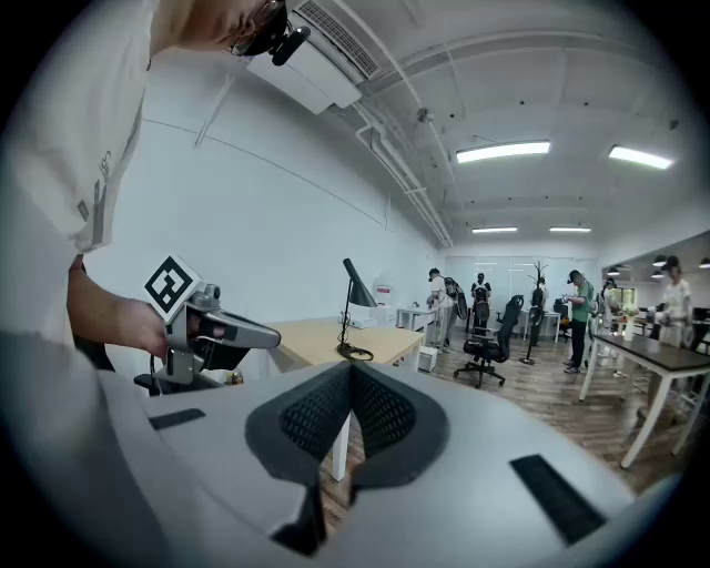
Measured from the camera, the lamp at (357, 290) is 0.84 m away.
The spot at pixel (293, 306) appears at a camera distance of 1.53 m.
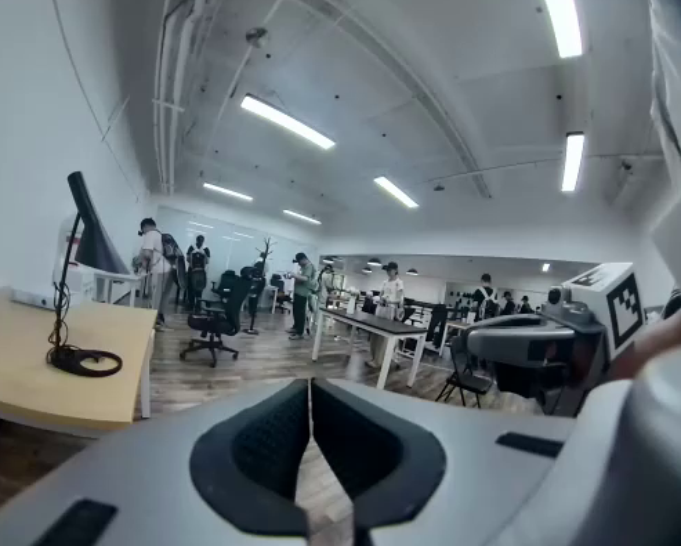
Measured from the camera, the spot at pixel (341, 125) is 3.10 m away.
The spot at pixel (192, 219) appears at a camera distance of 4.50 m.
